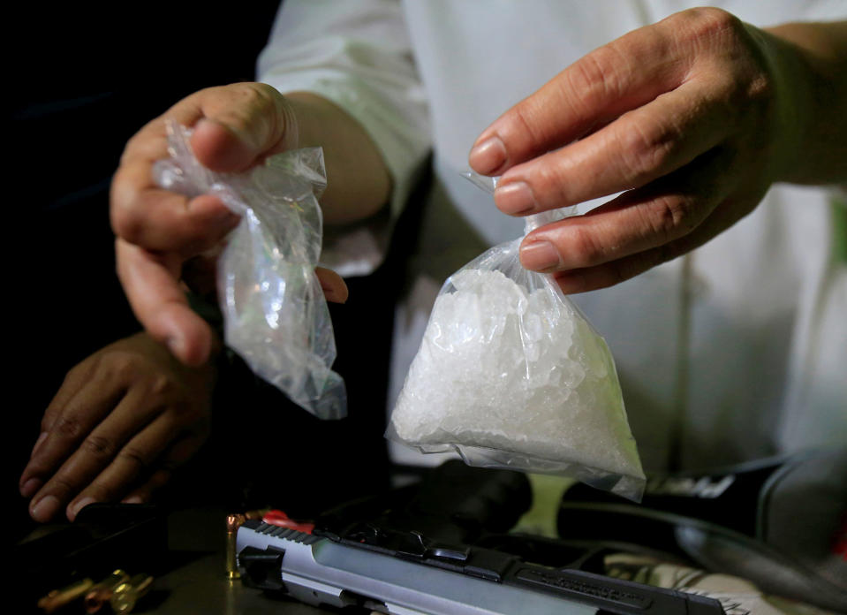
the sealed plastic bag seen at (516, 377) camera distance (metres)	0.242
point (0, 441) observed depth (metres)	0.233
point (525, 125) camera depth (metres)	0.235
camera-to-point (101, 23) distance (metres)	0.238
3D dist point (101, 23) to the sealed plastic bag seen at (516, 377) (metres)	0.173
